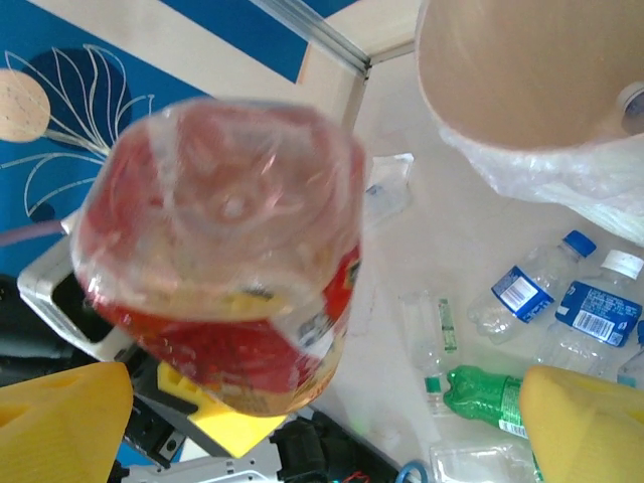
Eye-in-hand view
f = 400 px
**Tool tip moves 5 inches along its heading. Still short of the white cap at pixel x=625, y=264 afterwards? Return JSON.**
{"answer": true}

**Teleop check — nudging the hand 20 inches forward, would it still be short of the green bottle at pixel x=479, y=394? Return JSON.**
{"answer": false}

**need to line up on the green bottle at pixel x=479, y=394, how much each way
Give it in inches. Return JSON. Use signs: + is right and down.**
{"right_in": 7, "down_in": 11}

